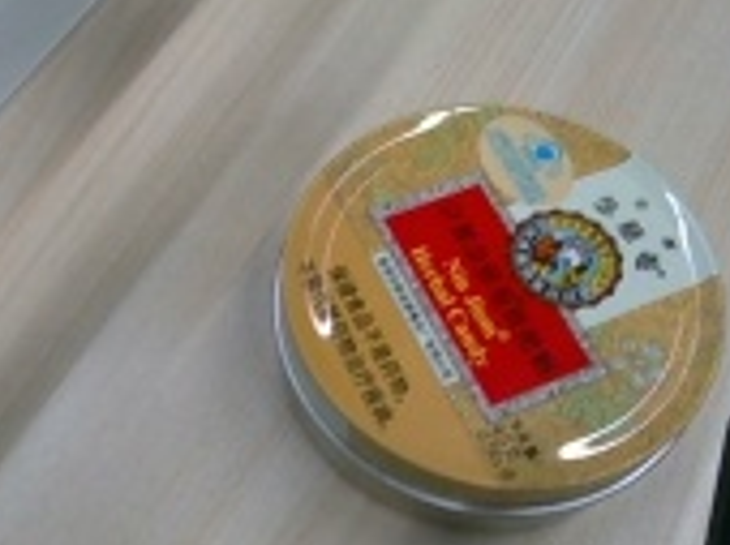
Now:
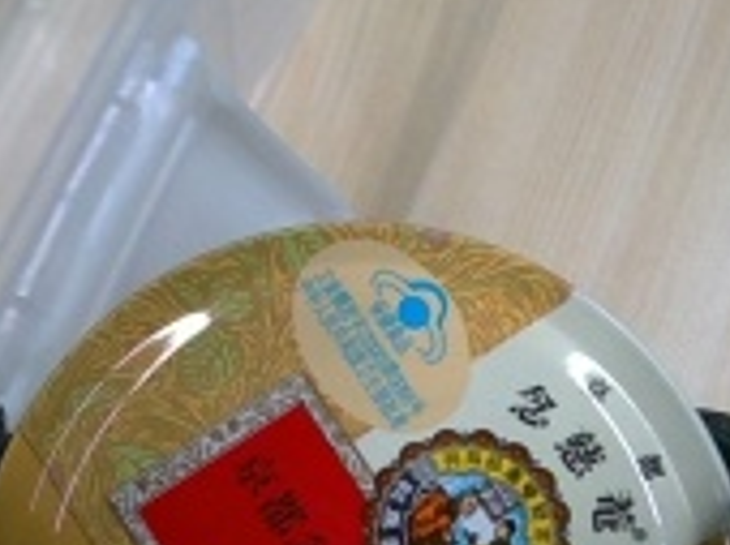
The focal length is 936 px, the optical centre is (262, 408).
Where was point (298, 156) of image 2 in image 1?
out of view
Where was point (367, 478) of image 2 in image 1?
moved
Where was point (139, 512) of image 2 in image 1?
moved
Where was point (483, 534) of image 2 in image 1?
moved
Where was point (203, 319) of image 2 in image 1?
moved
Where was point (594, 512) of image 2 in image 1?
moved
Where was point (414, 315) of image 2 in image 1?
moved
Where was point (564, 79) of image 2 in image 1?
out of view
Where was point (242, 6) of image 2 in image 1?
out of view
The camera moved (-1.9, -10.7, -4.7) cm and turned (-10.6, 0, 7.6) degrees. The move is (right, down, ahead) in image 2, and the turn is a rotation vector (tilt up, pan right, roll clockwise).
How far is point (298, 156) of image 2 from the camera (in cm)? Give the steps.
Match in image 1: out of view, so can't triangulate
Depth ~ 23.8 cm
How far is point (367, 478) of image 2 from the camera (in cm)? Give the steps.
Match in image 1: it moved, so can't triangulate
Depth ~ 7.8 cm
